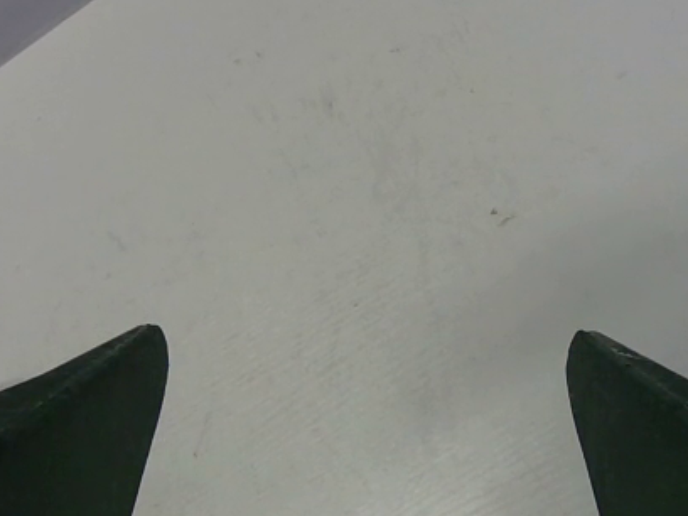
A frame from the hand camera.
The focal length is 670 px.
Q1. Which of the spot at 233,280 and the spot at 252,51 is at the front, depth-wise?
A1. Closer: the spot at 233,280

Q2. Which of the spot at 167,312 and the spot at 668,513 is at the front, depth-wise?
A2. Closer: the spot at 668,513

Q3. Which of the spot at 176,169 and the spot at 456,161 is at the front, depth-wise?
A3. Closer: the spot at 456,161

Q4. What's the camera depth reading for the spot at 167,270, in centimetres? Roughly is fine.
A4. 41cm from the camera.

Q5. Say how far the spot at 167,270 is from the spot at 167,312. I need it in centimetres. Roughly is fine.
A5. Looks like 3cm.

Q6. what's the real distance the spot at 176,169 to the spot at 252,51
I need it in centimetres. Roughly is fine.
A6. Estimated: 10cm.

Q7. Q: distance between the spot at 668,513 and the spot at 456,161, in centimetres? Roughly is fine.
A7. Straight line: 28cm.

